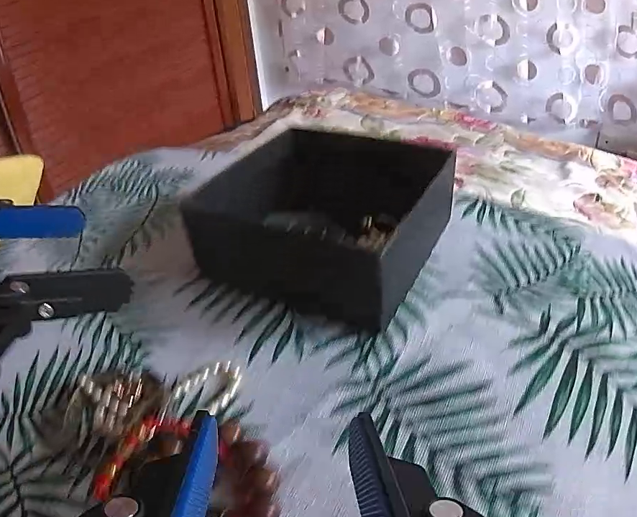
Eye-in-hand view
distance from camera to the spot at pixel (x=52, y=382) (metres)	0.21
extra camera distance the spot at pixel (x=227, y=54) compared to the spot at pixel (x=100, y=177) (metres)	0.85
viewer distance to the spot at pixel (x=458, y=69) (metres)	1.84
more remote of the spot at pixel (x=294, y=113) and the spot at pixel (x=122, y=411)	spot at pixel (x=294, y=113)
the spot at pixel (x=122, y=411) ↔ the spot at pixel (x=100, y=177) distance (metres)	0.34
